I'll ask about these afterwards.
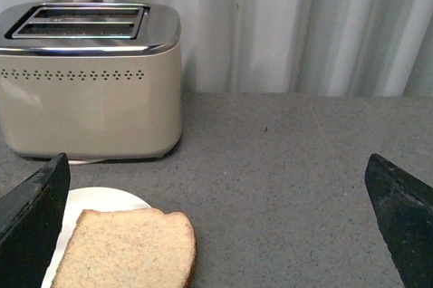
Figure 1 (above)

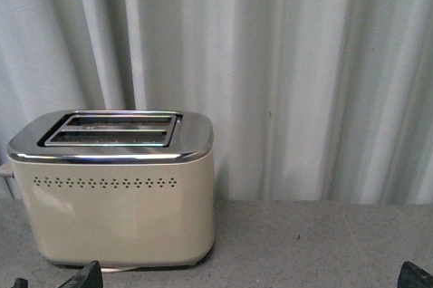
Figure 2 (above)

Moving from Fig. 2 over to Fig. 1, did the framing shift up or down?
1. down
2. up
1
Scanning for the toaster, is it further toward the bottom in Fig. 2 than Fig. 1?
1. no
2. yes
2
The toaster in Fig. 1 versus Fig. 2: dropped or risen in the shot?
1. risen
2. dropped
1
